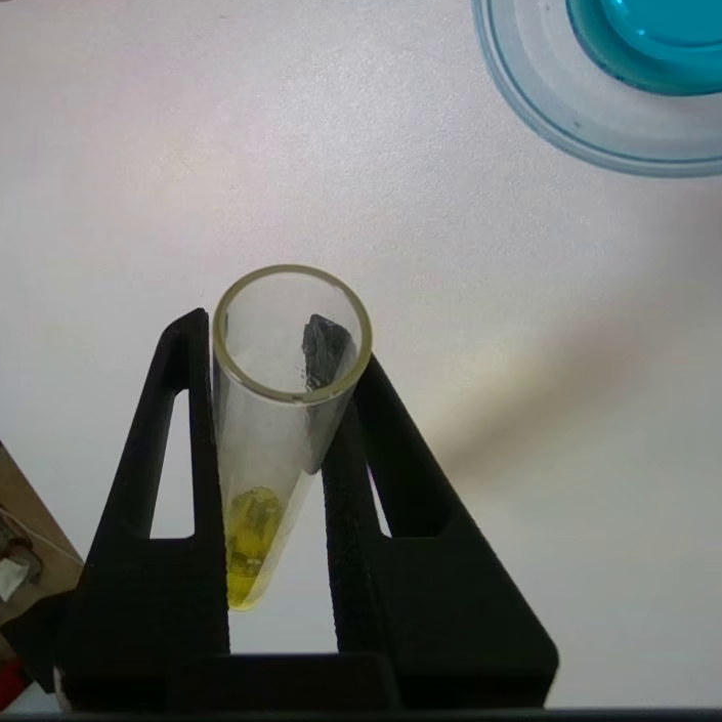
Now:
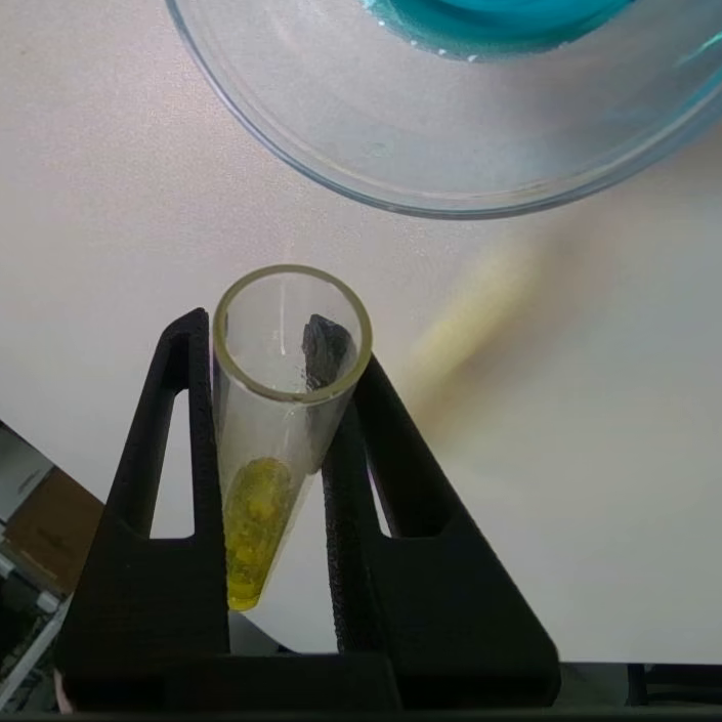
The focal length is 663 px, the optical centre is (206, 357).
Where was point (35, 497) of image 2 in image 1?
out of view
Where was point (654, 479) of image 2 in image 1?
[663, 495]
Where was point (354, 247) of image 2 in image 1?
[467, 242]
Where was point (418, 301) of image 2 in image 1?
[506, 300]
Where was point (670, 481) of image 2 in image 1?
[676, 498]
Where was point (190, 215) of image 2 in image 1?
[318, 192]
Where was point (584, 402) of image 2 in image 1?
[623, 413]
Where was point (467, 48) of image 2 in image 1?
[638, 82]
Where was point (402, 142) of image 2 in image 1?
[595, 122]
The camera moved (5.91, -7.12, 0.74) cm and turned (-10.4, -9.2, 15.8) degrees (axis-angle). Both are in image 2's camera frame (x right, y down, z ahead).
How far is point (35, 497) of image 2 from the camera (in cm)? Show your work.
Match in image 1: out of view, so can't triangulate
Estimated depth ≈ 249.7 cm
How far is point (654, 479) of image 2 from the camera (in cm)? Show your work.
Match in image 1: (663, 495)
Lens distortion: small
With the camera's turn undone = (663, 495) rotated by (10.4, 9.2, -15.8) degrees = (845, 222)
Disparity in y = 222 - 479 = -257 px
Pixels from centre = 222 - 357 = -135 px
Depth = (focal length * move down - pixels from centre * move ahead) / disparity = (663 * (-7.12) - (-135) * 0.74) / (-257) = (-4720.56 - (-99.9)) / (-257) = -4620.66 / (-257) = 18.0 cm
